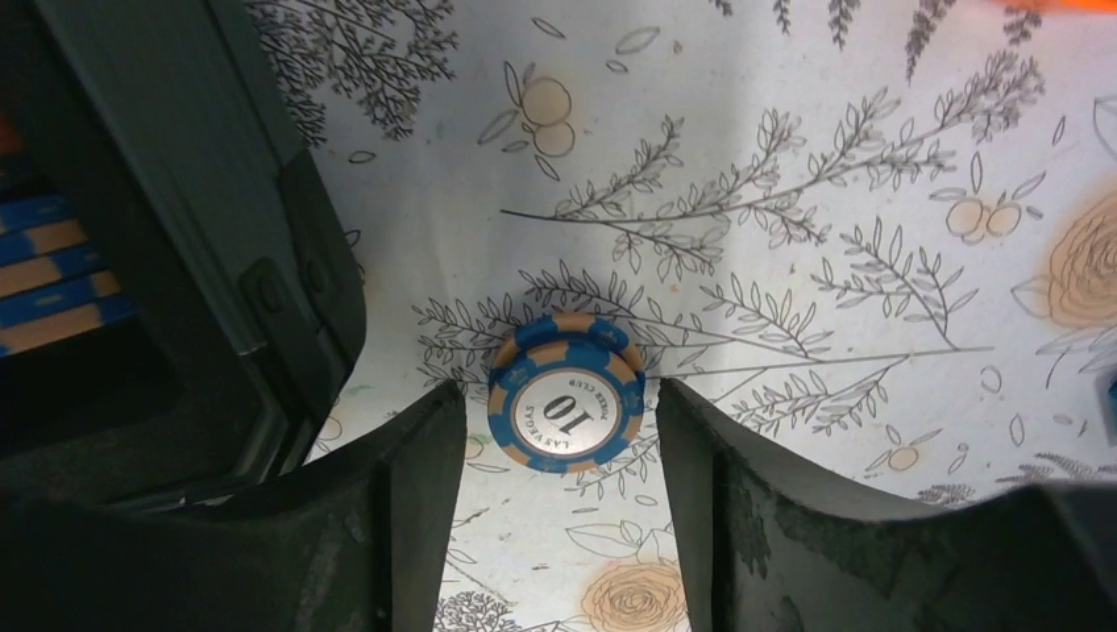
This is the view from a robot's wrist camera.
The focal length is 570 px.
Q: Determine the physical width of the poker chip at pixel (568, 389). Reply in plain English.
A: About 3.8cm across.
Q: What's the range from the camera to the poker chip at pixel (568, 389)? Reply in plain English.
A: Approximately 13.9cm.
